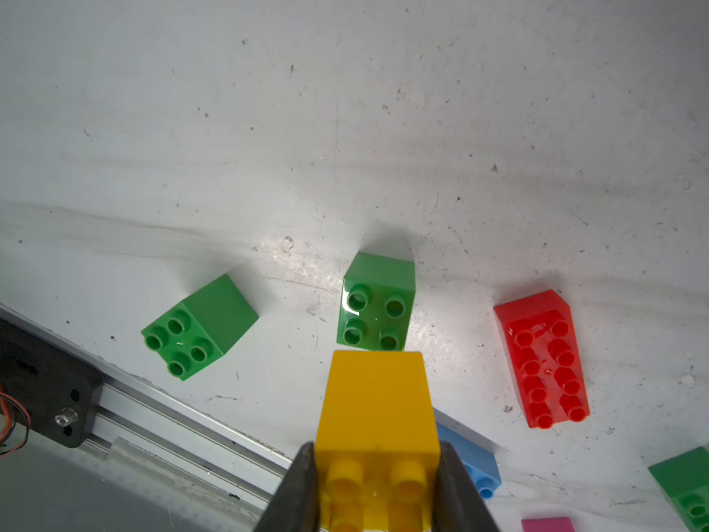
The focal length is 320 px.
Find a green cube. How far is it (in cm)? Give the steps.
Location: (376, 301)
Edge pixels: (342, 296), (411, 308)
Size in pixels = sqrt((411 - 342)^2 + (308 - 296)^2) = 70 px
Physical size ≈ 3.0 cm
Distance from the camera = focal length * physical size / size in pixels = 320 * 3.0 / 70 = 13.7 cm
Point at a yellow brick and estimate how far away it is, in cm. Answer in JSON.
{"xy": [378, 412], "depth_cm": 10.0}
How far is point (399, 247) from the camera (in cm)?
16.8
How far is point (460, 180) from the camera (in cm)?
15.4
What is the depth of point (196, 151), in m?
0.16
